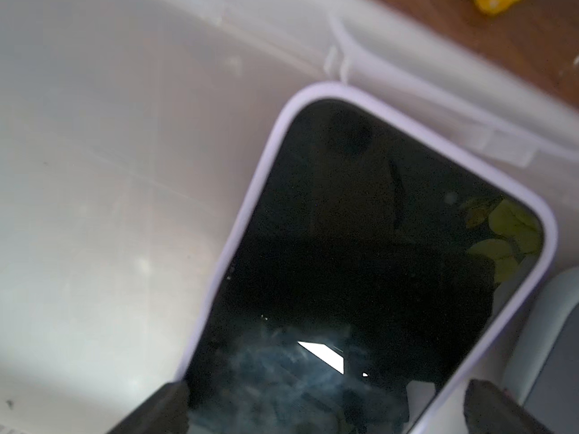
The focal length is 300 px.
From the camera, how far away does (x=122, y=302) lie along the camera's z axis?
11.2 centimetres

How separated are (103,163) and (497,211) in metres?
0.119

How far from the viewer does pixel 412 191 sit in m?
0.080

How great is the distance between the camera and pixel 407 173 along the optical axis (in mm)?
79

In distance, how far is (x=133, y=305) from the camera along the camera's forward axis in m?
0.112

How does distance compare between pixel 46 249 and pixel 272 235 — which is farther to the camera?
pixel 46 249

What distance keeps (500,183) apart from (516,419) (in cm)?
5.4

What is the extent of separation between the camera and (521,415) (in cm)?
6.6

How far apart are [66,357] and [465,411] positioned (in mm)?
145

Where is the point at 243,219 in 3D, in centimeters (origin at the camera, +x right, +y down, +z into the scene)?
(-1.3, 0.1, 8.6)

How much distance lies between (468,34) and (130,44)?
0.312ft

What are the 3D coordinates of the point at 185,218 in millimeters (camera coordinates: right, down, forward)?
(-34, 1, 103)

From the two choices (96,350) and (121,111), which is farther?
(96,350)

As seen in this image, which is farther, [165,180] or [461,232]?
[165,180]

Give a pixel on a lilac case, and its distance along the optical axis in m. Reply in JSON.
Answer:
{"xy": [360, 261], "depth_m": 0.085}

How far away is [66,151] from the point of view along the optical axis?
0.330ft

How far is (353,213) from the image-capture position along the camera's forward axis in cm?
8.3

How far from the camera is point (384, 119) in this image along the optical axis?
0.254ft
